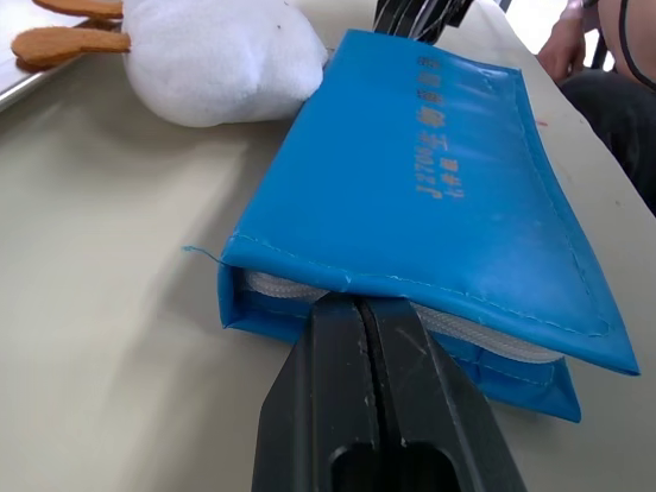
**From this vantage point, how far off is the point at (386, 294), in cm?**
8.5 cm

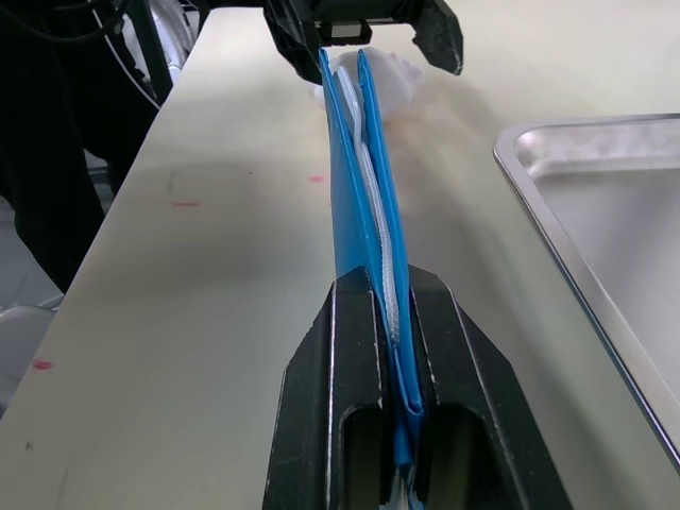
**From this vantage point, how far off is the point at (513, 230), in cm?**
21.9 cm

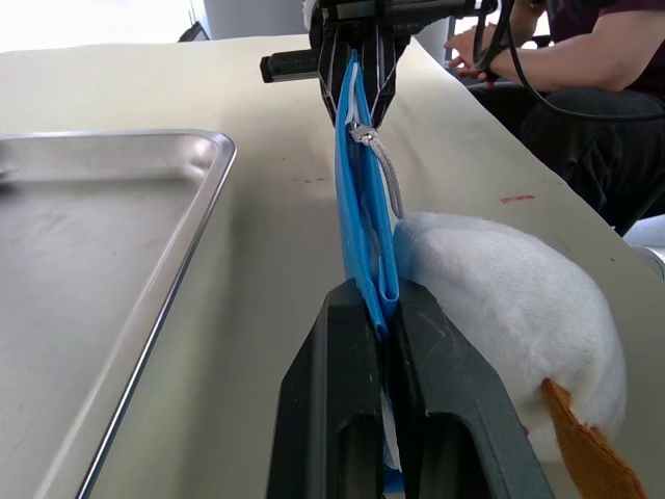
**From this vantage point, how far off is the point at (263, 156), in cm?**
30.1 cm

